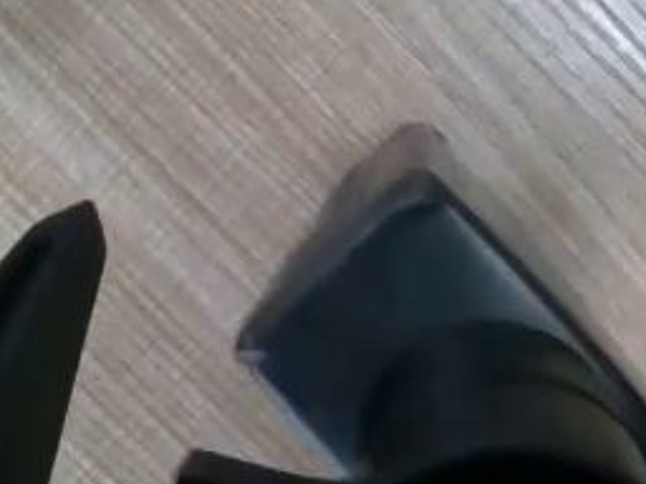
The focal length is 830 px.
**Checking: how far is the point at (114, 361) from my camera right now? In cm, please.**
Approximately 21.8 cm.

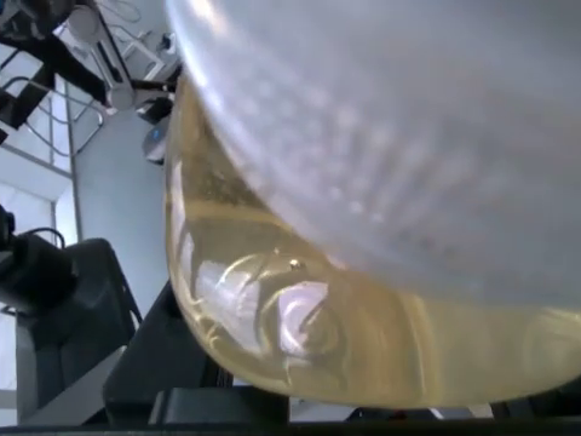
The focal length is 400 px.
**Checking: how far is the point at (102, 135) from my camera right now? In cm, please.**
Approximately 283.3 cm.

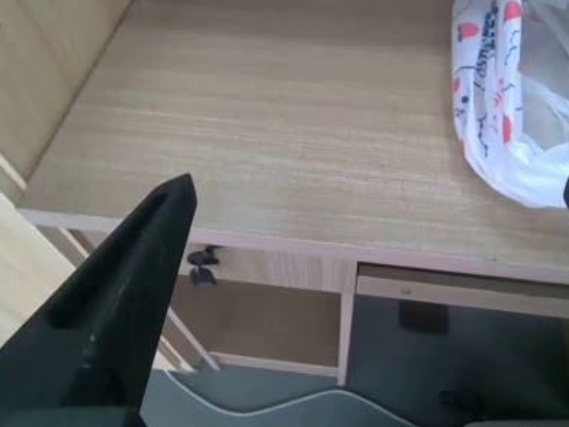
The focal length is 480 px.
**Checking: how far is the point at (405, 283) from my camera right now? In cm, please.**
Approximately 51.2 cm.

